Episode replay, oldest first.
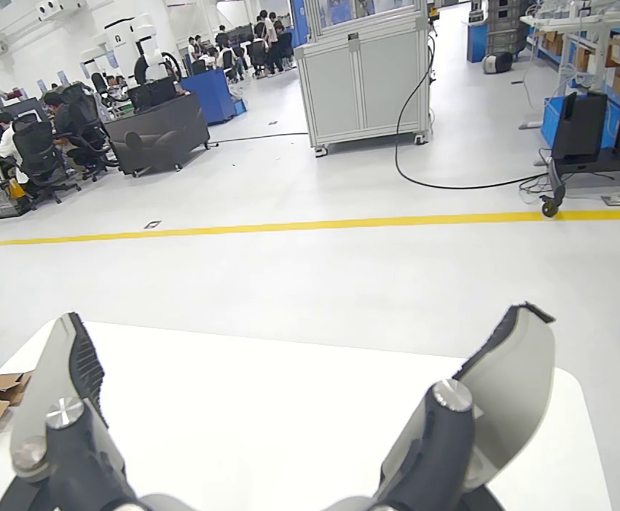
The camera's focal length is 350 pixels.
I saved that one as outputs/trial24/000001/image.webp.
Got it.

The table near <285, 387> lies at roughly 0.51 m from the camera.
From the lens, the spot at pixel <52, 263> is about 2.26 m away.
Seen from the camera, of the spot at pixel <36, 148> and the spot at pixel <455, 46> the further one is the spot at pixel <455, 46>.
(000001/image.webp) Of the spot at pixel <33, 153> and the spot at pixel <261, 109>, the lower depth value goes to the spot at pixel <33, 153>.
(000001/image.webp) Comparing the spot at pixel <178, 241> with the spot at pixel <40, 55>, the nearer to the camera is the spot at pixel <178, 241>.
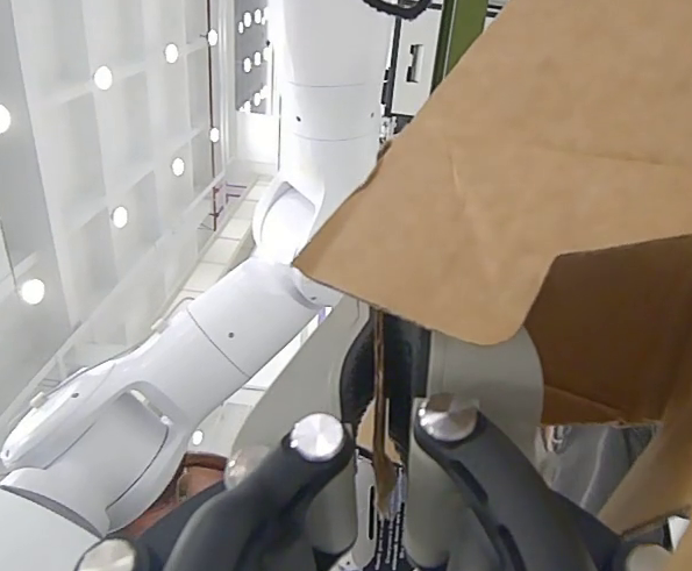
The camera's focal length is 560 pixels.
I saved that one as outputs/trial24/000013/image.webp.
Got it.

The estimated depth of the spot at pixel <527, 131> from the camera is 0.09 m.
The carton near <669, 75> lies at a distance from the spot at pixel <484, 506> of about 0.07 m.
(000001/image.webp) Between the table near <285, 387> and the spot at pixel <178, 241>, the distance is 2.02 m.
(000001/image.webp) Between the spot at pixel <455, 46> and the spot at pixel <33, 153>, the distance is 5.96 m.
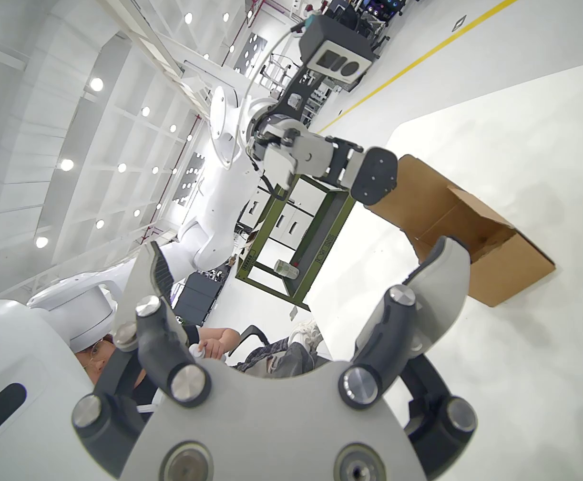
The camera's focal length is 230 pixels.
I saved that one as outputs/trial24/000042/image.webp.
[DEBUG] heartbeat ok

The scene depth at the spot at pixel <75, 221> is 3.99 m.
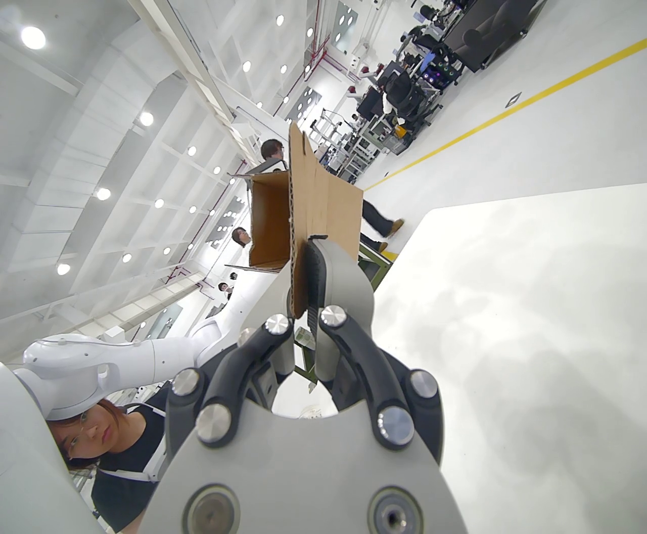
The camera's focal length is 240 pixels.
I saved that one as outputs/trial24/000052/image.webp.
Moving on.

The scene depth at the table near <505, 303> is 0.32 m.
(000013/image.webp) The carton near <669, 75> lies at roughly 0.08 m from the camera.
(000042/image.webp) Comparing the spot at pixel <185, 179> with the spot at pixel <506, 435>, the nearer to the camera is the spot at pixel <506, 435>.
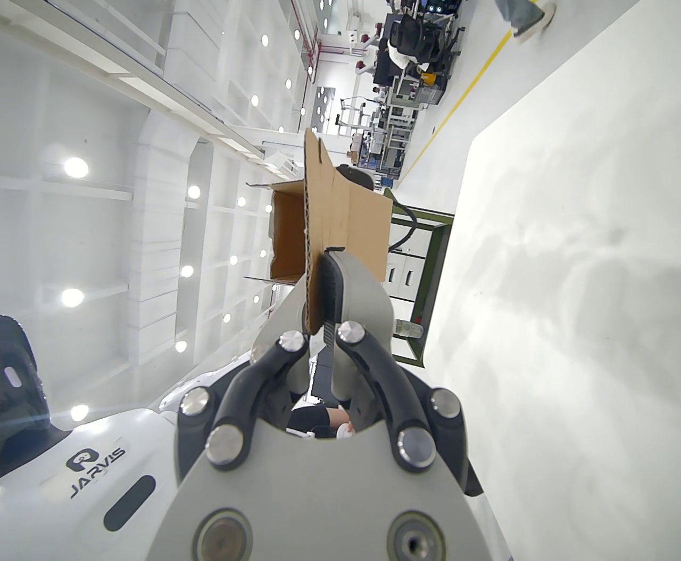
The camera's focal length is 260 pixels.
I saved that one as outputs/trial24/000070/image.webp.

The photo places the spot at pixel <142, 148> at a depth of 3.65 m.
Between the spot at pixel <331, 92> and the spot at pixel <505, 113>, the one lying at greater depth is the spot at pixel <331, 92>.
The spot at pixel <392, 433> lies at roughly 0.06 m from the camera.
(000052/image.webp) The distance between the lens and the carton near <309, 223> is 0.13 m.
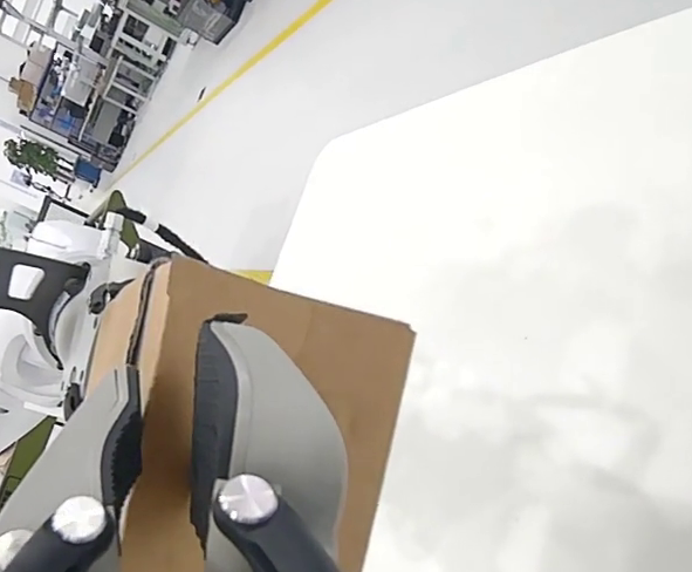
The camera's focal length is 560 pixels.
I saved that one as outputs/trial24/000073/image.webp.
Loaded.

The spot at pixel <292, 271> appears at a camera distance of 0.66 m.
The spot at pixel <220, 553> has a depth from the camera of 0.08 m.
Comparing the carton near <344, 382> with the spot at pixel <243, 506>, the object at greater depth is the carton near <344, 382>.
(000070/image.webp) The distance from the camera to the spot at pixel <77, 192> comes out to 3.01 m.
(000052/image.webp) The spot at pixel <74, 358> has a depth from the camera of 0.38 m.
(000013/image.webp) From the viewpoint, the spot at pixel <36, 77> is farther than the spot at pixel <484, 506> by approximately 4.38 m.
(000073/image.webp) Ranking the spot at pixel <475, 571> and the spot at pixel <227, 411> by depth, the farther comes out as the spot at pixel <475, 571>.
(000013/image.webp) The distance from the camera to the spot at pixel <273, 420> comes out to 0.09 m.
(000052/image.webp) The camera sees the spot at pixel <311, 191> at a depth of 0.13 m.
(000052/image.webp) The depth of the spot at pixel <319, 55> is 5.78 m.
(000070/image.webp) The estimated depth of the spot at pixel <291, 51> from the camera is 5.51 m.
